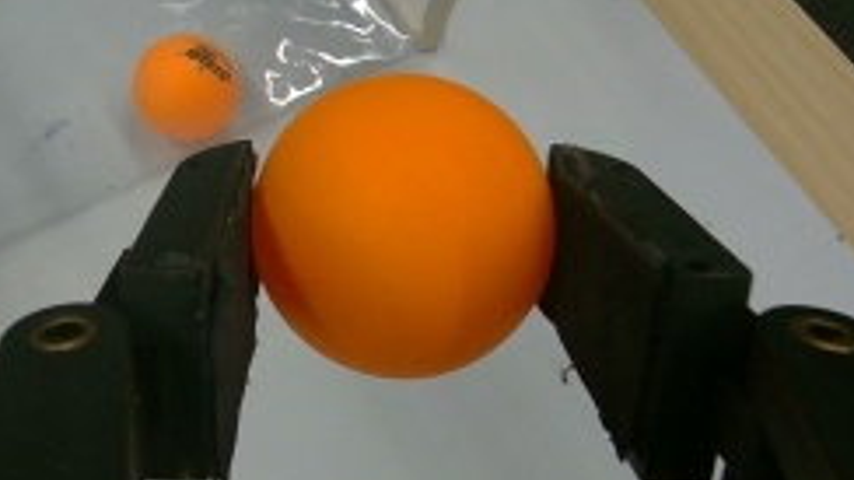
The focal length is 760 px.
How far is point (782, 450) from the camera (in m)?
0.060
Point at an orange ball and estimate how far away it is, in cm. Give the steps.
Pixel: (187, 78)
Edges: (134, 87), (239, 87)
Size in pixels = 239 - 134 = 105 px
Physical size ≈ 3.8 cm
Depth = focal length × physical size / size in pixels = 760 × 3.8 / 105 = 27.5 cm
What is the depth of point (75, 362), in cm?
6.5
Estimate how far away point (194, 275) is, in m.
0.070
